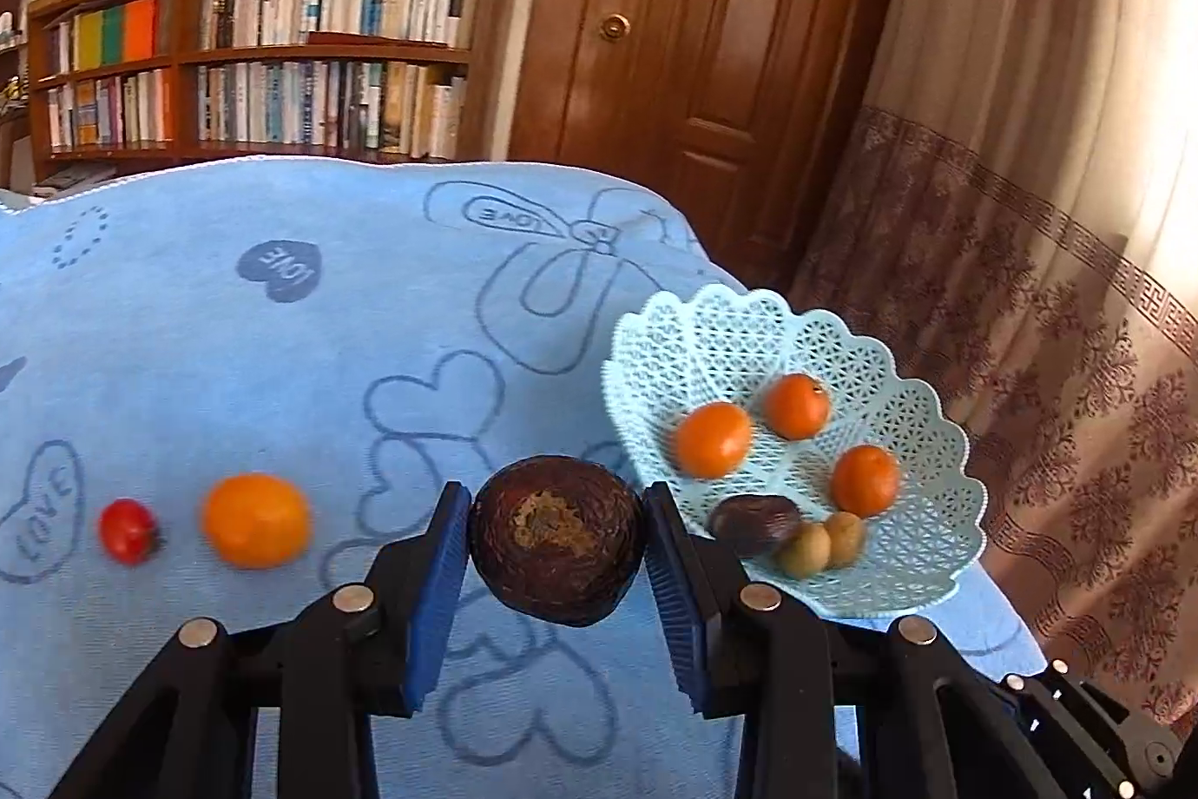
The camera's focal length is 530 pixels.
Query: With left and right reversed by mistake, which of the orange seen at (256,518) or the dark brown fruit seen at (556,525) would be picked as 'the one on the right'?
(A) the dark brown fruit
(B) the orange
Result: B
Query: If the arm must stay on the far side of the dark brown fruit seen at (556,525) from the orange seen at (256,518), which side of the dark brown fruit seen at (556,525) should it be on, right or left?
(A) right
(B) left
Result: A
